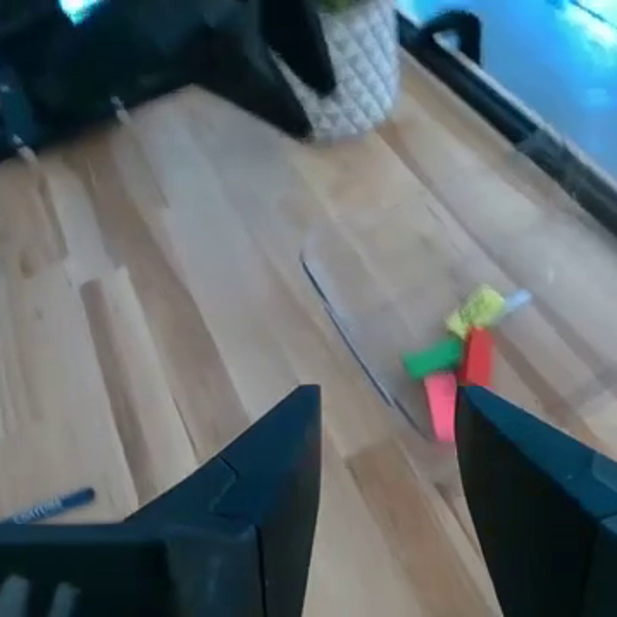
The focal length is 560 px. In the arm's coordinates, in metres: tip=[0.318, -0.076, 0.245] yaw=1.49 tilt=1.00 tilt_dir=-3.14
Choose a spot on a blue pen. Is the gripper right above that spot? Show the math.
Blue pen: at (76, 498)
Where the gripper would land: (421, 615)
Error right in the image ~ -0.225 m
Error up in the image ~ 0.072 m
Image right, in the arm's axes = (cos(yaw), sin(yaw)) = (cos(1.49), sin(1.49)) = (0.081, 0.997)
Image up, in the arm's axes = (-sin(yaw), cos(yaw)) = (-0.997, 0.081)
Move = error right * image right + error up * image up = -0.225 * (0.081, 0.997) + 0.072 * (-0.997, 0.081) = (-0.090, -0.218) m
Goal = tip + move = (0.318, -0.076) + (-0.090, -0.218) = (0.228, -0.294) m
Distance to move = sqrt((-0.090)**2 + (-0.218)**2) = 0.236 m
Lined up (within 0.02 m)? 0.236 >= 0.02, so no
